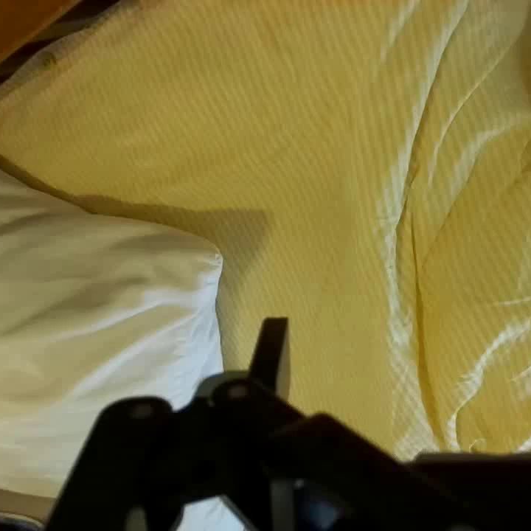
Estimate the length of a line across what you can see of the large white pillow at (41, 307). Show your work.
Physical span ≈ 30.1 cm
Opposite edges: (41, 193), (41, 495)
Span in pixels = 495 − 193 = 302 px
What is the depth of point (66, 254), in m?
0.474
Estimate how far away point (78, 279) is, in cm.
46.0
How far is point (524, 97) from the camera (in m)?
0.458
